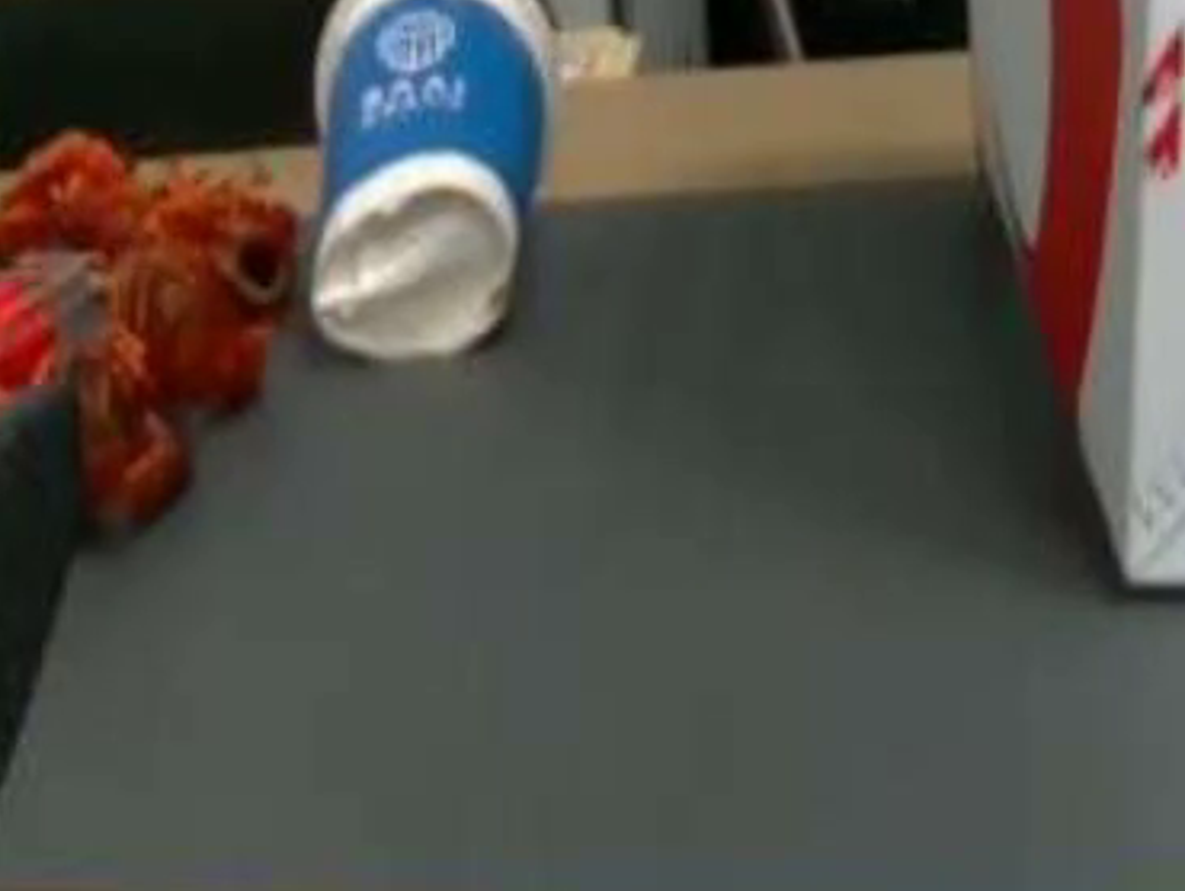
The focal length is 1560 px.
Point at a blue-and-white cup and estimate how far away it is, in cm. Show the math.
Position in the image: (437, 33)
Endpoints: (325, 148), (543, 154)
Size in pixels = √((543 - 325)² + (154 - 148)²) = 218 px
Actual size ≈ 7.3 cm
Distance = focal length · actual size / size in pixels = 1560 · 7.3 / 218 = 52.2 cm
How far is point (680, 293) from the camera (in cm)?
53.5
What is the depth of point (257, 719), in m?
0.32
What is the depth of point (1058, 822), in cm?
26.4
